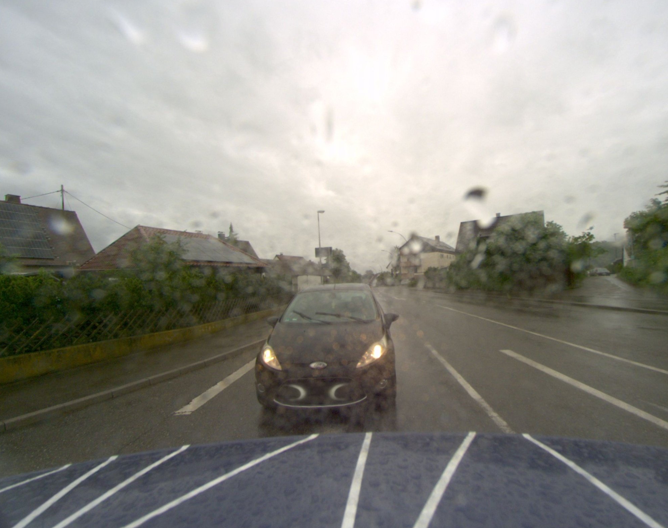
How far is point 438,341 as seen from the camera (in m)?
7.32

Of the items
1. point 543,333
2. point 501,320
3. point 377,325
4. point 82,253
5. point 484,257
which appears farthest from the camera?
point 82,253

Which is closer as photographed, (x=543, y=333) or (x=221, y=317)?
(x=543, y=333)

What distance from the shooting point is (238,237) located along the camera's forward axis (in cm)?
4706

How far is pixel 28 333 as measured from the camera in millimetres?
5832

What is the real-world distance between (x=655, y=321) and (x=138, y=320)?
47.8ft

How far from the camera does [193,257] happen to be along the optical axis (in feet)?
58.8

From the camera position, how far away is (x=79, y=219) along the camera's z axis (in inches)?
1128

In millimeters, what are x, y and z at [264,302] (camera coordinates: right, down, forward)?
(-2670, 1562, 12615)

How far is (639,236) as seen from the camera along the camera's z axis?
22154 mm

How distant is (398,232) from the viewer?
52523 millimetres

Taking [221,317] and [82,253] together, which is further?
[82,253]

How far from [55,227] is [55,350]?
2622 cm

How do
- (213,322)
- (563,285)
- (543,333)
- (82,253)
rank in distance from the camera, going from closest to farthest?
1. (543,333)
2. (213,322)
3. (563,285)
4. (82,253)

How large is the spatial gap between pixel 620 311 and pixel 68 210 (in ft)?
124

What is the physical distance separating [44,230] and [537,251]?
35.6 metres

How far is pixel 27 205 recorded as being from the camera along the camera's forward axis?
86.8ft

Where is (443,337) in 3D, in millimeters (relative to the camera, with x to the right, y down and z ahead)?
(3007, 1982, 7891)

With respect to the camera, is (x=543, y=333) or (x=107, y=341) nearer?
(x=107, y=341)

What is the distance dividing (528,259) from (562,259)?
361 cm

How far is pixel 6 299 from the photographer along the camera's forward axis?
19.1 ft

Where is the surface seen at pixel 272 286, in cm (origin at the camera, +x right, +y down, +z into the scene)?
(-273, 109, 1464)

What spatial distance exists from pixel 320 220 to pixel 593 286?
21994mm
